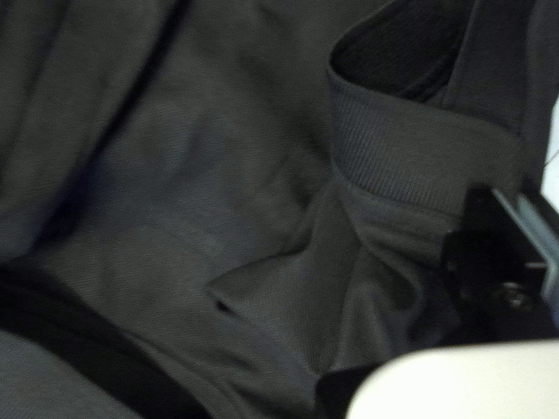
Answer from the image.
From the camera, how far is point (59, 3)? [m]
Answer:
Roughly 0.184 metres from the viewpoint.
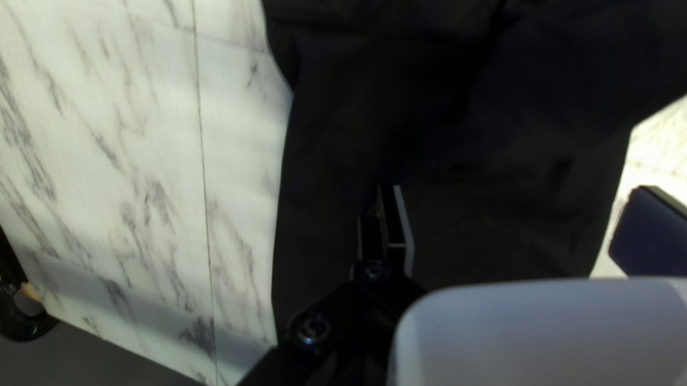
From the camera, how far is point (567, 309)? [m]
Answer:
Roughly 0.076 metres from the viewpoint.
